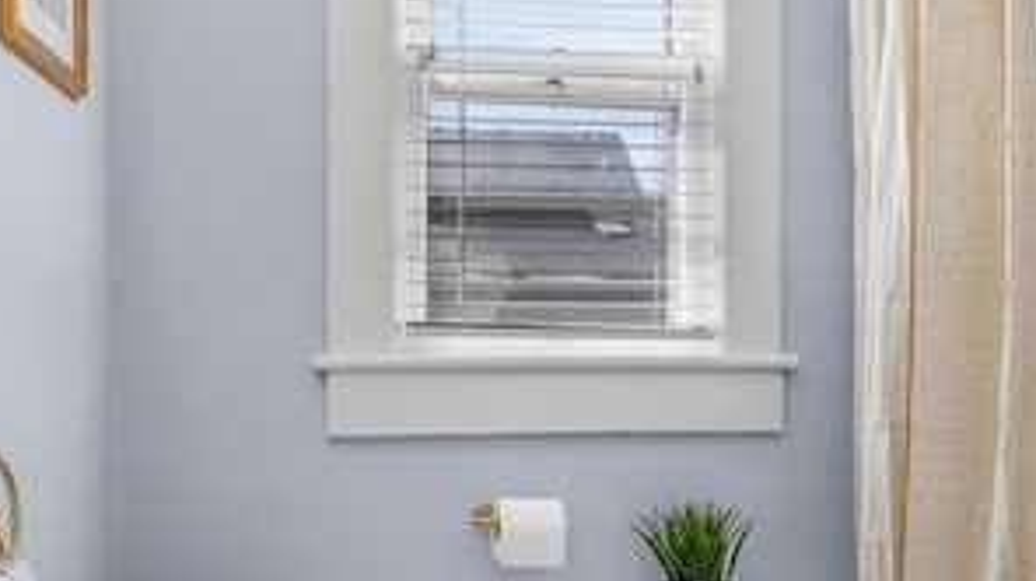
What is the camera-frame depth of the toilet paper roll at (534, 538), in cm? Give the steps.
Edge pixels: (491, 535), (568, 535)
Actual size parallel to the image plane ≈ 12.7 cm
Size in the image = 568 - 491 = 77 px
Focal length ≈ 1090 px
Depth = focal length * actual size / size in the image = 1090 * 12.7 / 77 = 179.8 cm
